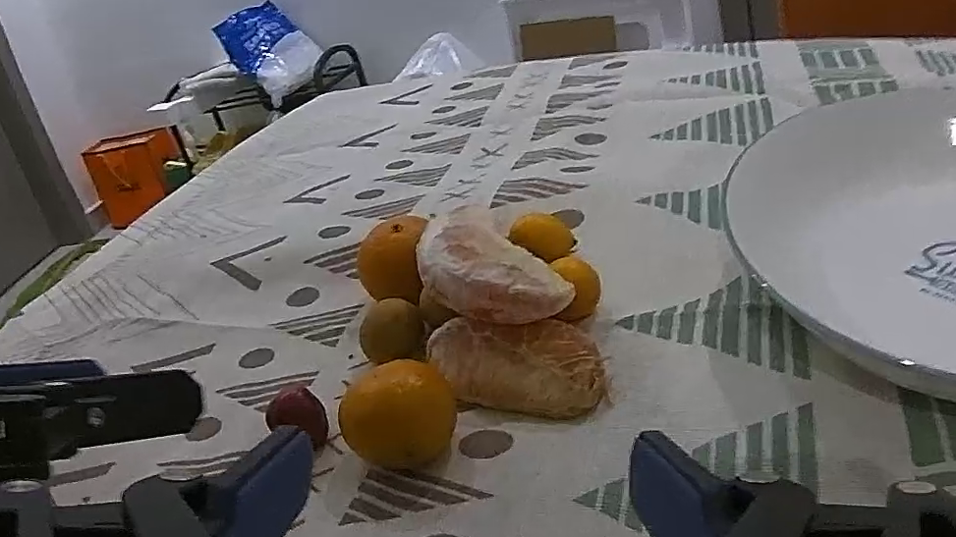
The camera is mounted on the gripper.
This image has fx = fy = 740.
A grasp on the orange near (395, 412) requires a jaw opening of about 4 centimeters.
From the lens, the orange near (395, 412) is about 23 centimeters away.
